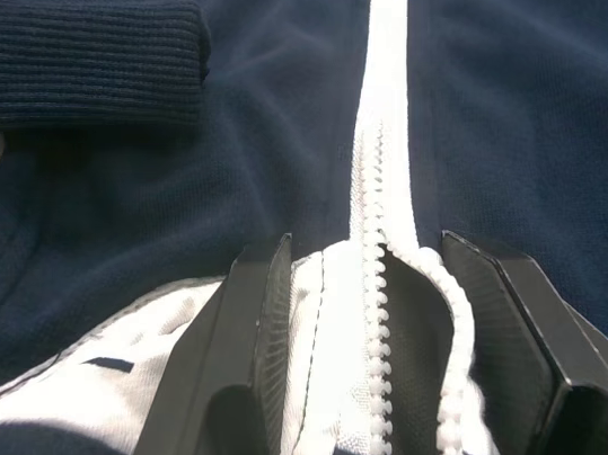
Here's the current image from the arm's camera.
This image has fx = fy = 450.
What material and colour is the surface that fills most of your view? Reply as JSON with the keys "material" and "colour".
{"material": "fabric", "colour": "navy blue"}
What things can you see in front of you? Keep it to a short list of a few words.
Navy garment, white zip, ribbed cuff, black gripper fingers
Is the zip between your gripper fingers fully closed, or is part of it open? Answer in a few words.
Partly open, at the lower end
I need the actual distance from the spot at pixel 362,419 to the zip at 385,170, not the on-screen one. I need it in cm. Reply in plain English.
Straight-line distance, the spot at pixel 362,419 to the zip at 385,170: 5.8 centimeters.
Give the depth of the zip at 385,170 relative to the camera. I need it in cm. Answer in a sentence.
The zip at 385,170 lies at roughly 10.9 centimeters from the camera.
